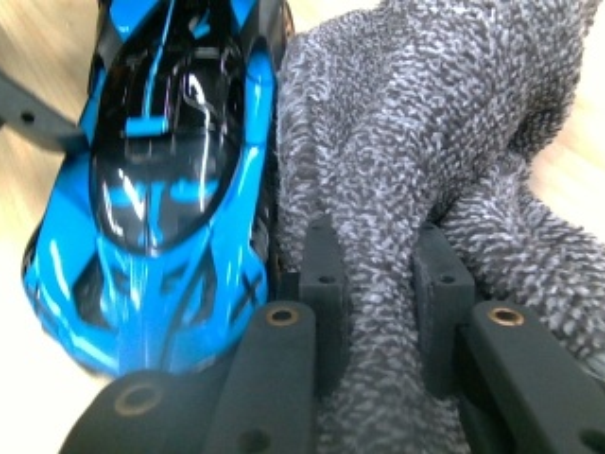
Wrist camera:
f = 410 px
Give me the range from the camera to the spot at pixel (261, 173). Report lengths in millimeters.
104 mm from the camera.

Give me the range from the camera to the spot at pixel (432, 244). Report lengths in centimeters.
Roughly 7.5 cm from the viewpoint.

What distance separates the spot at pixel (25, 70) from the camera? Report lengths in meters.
Roughly 0.183 m from the viewpoint.

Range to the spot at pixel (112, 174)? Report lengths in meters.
About 0.116 m.

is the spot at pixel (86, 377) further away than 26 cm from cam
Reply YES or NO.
NO

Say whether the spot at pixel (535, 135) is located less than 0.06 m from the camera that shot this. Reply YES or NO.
NO

